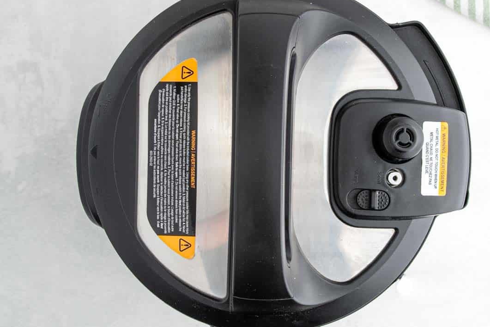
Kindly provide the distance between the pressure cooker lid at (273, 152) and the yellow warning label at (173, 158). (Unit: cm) It comes to 8.5 centimeters.
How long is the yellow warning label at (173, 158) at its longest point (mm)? around 144 millimeters
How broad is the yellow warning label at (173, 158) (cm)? It measures about 3.7 centimeters.
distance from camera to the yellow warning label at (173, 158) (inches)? Depth: 23.4 inches.
